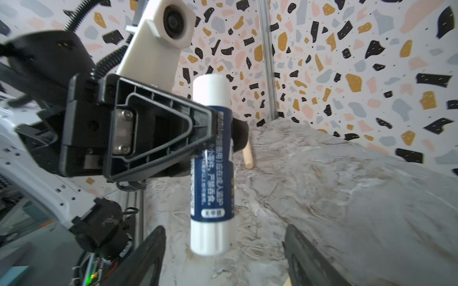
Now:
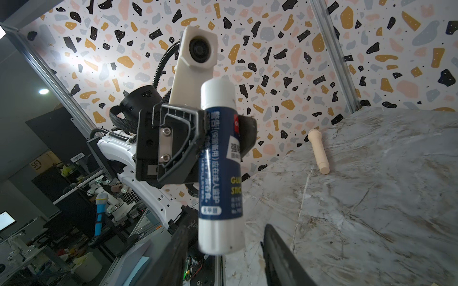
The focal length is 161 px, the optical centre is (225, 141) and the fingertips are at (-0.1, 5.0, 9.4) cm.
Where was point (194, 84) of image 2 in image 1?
[157, 59]
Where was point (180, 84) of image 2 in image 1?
[141, 54]
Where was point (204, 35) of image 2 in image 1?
[182, 7]
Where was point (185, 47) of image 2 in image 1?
[159, 13]
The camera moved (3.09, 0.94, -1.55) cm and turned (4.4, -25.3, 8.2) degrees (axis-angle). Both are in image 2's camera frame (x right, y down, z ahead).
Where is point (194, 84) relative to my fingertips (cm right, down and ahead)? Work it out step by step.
Same point in image 1: (157, 59)
Lens distortion: small
Corrected for the turn = (157, 59) rotated by (-4.4, 25.3, -8.2) degrees = (224, 85)
Disparity in x = 224 - 194 = 30 px
Pixels from centre = 224 - 225 = -1 px
Depth = (focal length · move right - pixels from centre · move ahead) / disparity = (161 · 3.09 - (-1) · (-1.55)) / 30 = (497.49 - 1.55) / 30 = 495.94 / 30 = 16.5 cm
Right of the camera ≈ -3.2 cm
Down from the camera ≈ -5.5 cm
From the fingertips = (right, down, depth) - fingertips = (-3.2, -5.5, 16.5) - (-0.1, 5.0, 9.4) = (-3.1, -10.5, 7.1) cm
Between the fingers? no
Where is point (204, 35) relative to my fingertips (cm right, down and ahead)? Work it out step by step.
Same point in image 1: (182, 7)
Lens distortion: small
Corrected for the turn = (182, 7) rotated by (-4.4, 25.3, -8.2) degrees = (238, 33)
Disparity in x = 238 - 204 = 34 px
Pixels from centre = 238 - 225 = 13 px
Depth = (focal length · move right - pixels from centre · move ahead) / disparity = (161 · 3.09 - 13 · (-1.55)) / 34 = (497.49 - (-20.15)) / 34 = 517.64 / 34 = 15.2 cm
Right of the camera ≈ -1.9 cm
Down from the camera ≈ -9.4 cm
From the fingertips = (right, down, depth) - fingertips = (-1.9, -9.4, 15.2) - (-0.1, 5.0, 9.4) = (-1.8, -14.4, 5.8) cm
Between the fingers? no
